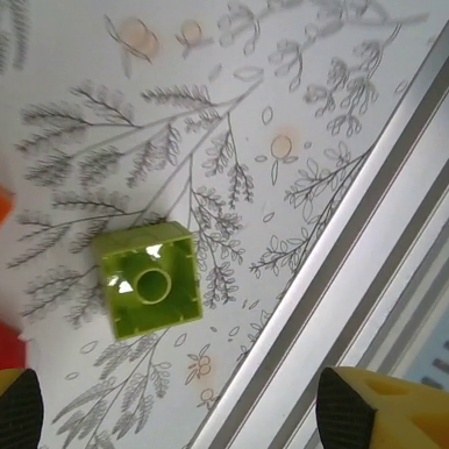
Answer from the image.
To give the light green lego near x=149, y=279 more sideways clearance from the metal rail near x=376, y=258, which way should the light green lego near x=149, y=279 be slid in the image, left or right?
left

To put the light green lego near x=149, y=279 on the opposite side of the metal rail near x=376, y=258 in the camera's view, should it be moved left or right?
right

